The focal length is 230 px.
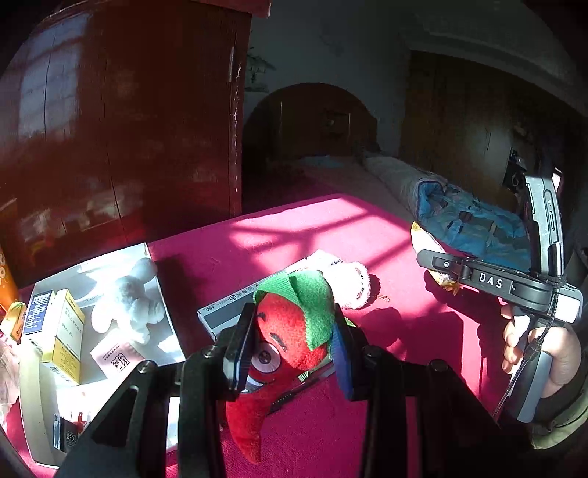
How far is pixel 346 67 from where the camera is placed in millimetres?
1885

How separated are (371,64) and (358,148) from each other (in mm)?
1250

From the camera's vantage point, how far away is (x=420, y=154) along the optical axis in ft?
9.899

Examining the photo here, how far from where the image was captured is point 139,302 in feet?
0.689

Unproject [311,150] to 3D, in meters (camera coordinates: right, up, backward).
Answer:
(0.182, 0.936, -2.027)

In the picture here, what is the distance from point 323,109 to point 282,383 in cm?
234.6

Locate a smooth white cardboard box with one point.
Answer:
(170,333)

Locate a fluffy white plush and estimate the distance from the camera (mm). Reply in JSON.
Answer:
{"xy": [127, 302], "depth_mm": 200}

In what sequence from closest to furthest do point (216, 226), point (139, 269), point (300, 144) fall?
point (139, 269) < point (216, 226) < point (300, 144)

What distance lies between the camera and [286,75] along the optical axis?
1601mm

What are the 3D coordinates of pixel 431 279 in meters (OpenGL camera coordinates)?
(0.260, -0.057, -0.362)

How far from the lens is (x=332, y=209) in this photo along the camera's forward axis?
0.566 metres

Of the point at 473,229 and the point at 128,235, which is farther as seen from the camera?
the point at 473,229

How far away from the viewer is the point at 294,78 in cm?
165.3

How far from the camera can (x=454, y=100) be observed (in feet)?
7.468

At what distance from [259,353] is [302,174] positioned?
5.345 ft

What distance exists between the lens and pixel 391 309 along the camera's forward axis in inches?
11.96

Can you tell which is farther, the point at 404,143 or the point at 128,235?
the point at 404,143

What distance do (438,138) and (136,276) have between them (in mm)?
3935

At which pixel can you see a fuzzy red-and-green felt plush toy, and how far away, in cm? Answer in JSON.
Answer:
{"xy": [290, 331], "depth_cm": 9.6}
